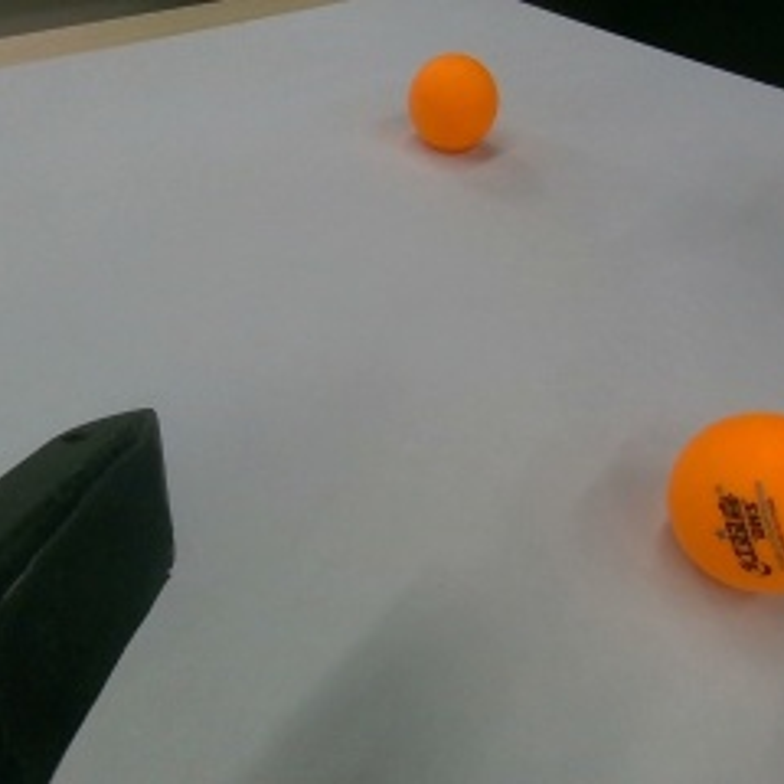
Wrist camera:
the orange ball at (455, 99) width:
38 millimetres
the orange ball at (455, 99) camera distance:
300 millimetres
